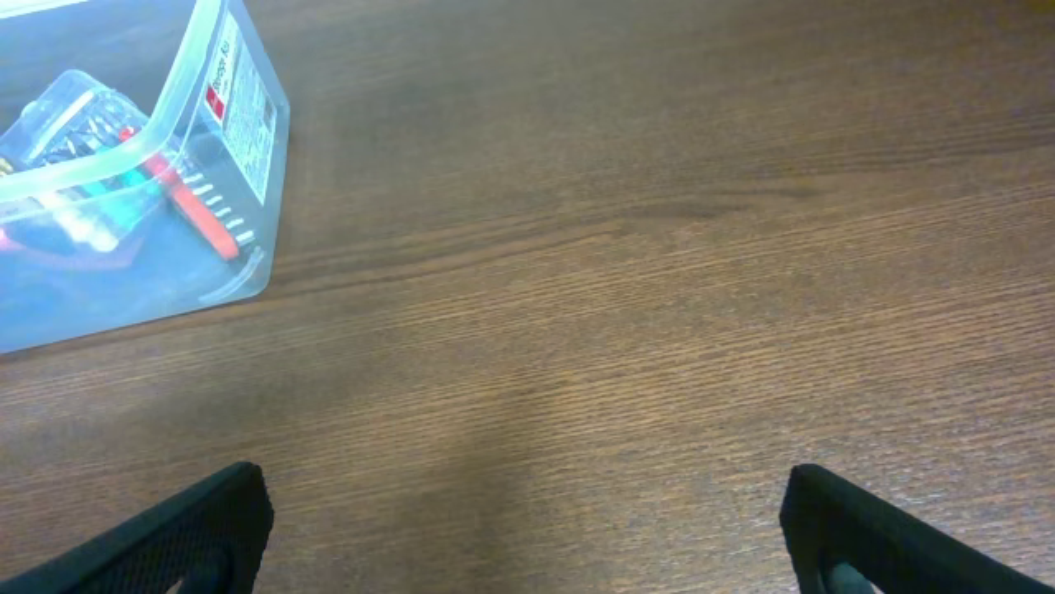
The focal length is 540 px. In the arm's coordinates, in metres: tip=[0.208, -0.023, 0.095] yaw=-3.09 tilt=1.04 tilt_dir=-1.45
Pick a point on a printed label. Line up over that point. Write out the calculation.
Printed label: pixel (244, 91)
Going straight down, the gripper lands at: (558, 577)
Gap right in the image ≈ -0.151 m
Gap up in the image ≈ 0.214 m
Image right, in the arm's axes = (cos(yaw), sin(yaw)) = (cos(-3.09), sin(-3.09)) = (-0.999, -0.052)
Image up, in the arm's axes = (-sin(yaw), cos(yaw)) = (0.052, -0.999)
Move = gap right * image right + gap up * image up = -0.151 * (-0.999, -0.052) + 0.214 * (0.052, -0.999) = (0.162, -0.206) m
New position = tip + move = (0.208, -0.023) + (0.162, -0.206) = (0.370, -0.229) m
Length of the move = sqrt(0.162^2 + (-0.206)^2) = 0.262 m
Lined up already (within 0.02 m)? 0.262 >= 0.02, so no
